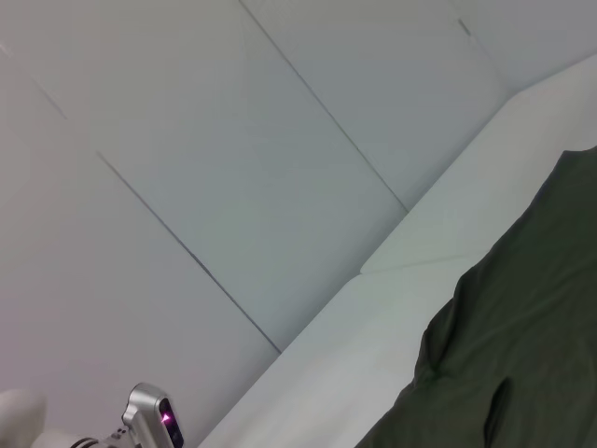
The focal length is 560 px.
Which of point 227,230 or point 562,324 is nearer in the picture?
point 562,324

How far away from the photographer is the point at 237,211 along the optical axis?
41.38 inches

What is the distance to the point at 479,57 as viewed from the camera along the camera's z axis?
1.291 meters

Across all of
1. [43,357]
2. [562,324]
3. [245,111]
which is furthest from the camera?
[245,111]

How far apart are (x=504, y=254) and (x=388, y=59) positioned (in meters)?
0.653

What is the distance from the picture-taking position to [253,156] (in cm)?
107.5

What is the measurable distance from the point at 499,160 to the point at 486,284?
0.441m

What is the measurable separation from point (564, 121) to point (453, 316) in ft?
1.648

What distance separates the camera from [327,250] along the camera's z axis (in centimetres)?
111.7

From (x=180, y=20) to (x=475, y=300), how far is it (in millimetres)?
727

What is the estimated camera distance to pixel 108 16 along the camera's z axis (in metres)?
0.973

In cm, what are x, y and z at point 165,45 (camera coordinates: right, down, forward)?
(-24.7, -32.2, 101.3)

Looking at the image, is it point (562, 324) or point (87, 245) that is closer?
point (562, 324)

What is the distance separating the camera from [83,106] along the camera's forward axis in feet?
3.117

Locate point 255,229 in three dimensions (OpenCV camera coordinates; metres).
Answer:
(-0.092, 0.006, 1.062)

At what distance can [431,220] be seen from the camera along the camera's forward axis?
101.9 centimetres

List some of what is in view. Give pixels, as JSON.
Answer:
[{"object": "small silver-grey module", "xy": [153, 417]}]

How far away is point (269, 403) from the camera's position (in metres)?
0.861
